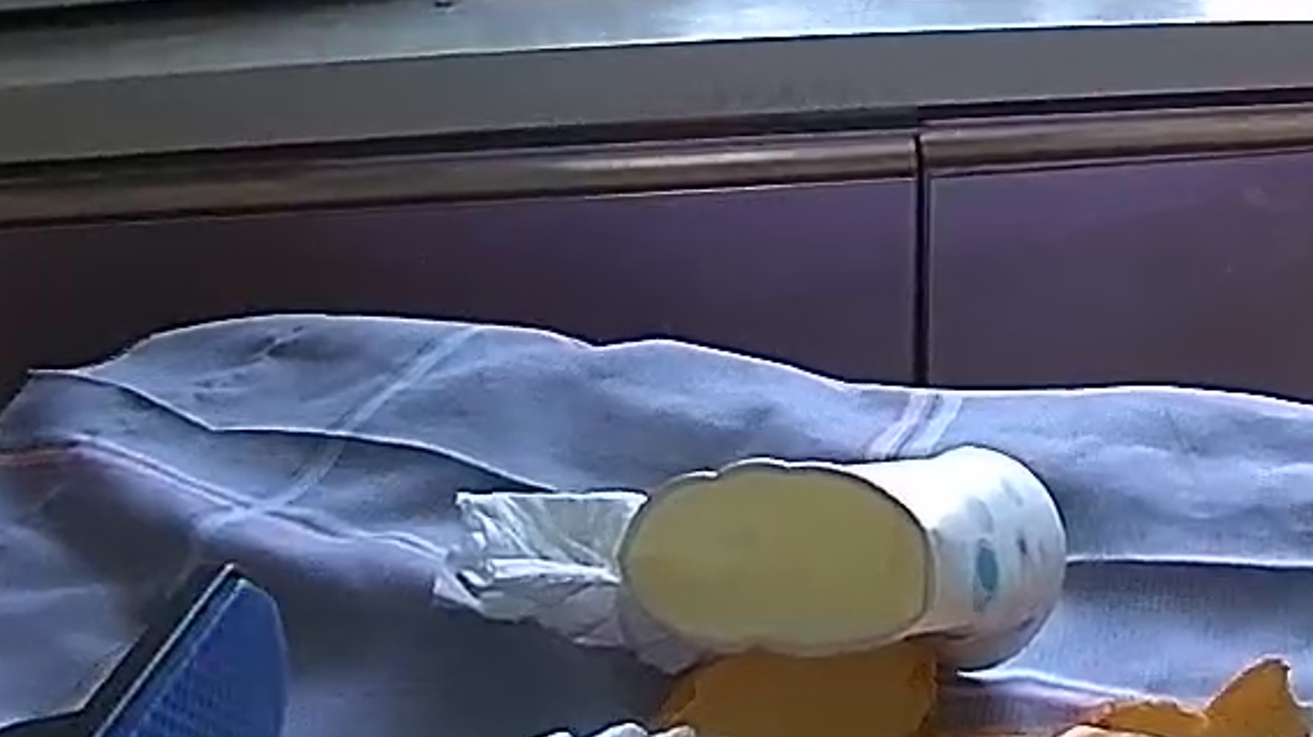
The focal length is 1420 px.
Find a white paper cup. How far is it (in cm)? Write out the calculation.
Location: (798, 557)
Opposite edges: (838, 652), (848, 463)
Size in pixels = √((848 − 838)² + (652 − 463)²) = 189 px
Actual size ≈ 3.8 cm
Distance = focal length × actual size ÷ size in pixels = 1420 × 3.8 ÷ 189 = 28.6 cm
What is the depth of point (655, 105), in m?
0.703
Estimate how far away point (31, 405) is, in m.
0.423
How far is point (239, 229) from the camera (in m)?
0.668
